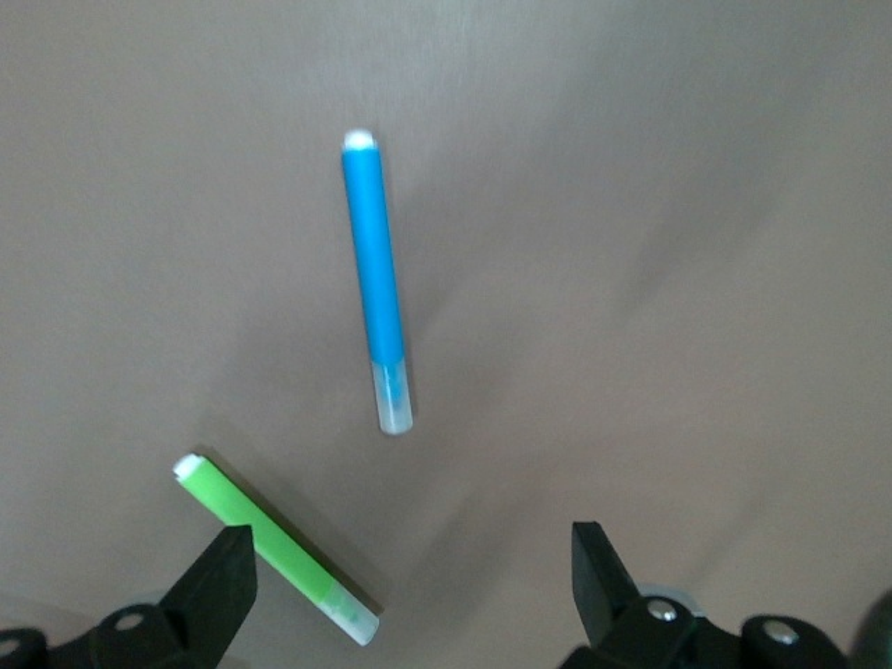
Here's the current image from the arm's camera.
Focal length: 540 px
Seen from the hand camera, aiming at the blue marker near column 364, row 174 calls for a shift up.
The lateral move that lines the hand up with the blue marker is 22 mm left.
The approach depth from the fingertips to the blue marker is about 65 mm.
